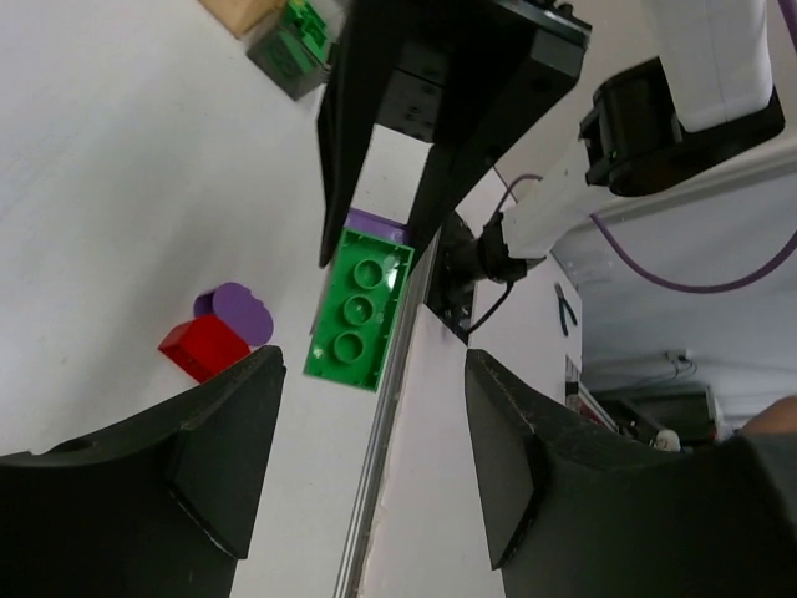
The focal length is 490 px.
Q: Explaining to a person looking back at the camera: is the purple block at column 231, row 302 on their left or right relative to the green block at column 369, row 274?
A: right
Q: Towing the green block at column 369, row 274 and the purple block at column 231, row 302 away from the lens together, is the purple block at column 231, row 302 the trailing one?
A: no
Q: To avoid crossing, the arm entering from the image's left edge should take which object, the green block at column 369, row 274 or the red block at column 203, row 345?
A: the red block
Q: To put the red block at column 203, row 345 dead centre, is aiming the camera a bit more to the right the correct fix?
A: no
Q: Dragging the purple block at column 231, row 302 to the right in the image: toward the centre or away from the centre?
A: toward the centre
